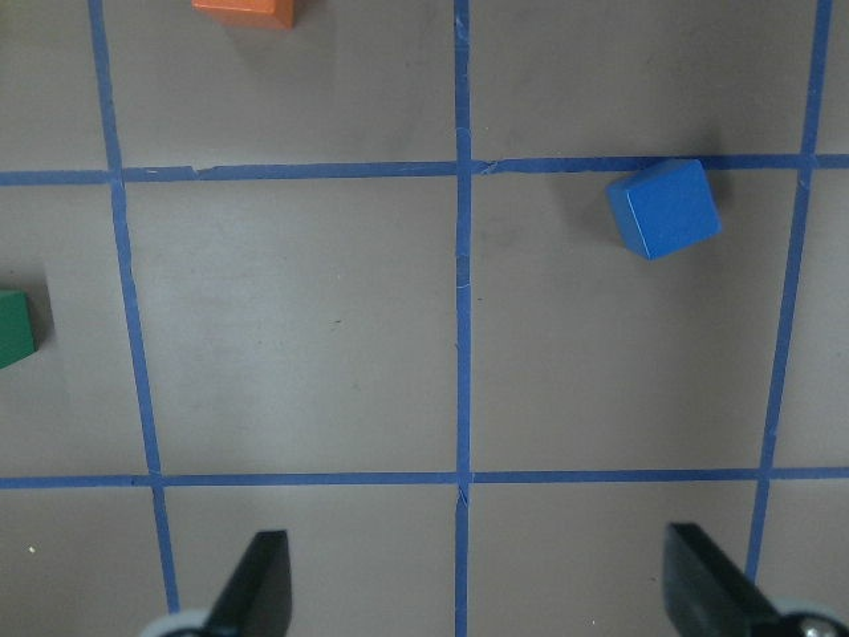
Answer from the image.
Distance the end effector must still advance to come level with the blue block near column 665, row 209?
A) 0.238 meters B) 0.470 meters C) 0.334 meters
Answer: A)
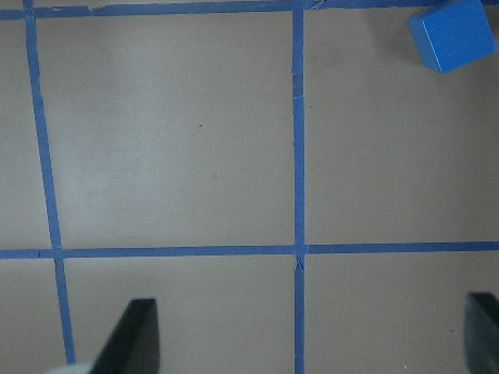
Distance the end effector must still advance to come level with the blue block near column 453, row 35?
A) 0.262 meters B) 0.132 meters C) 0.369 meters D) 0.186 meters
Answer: A)
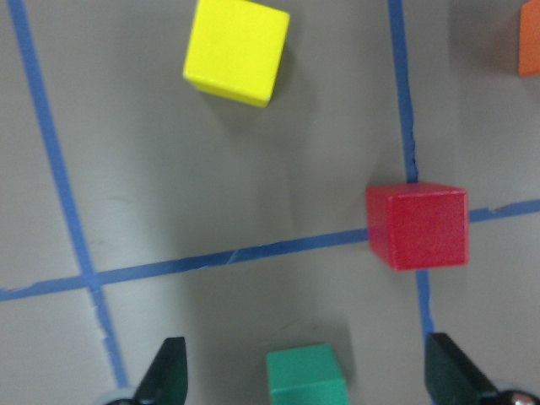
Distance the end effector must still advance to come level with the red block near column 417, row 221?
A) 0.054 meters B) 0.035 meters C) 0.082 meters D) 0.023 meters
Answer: C)
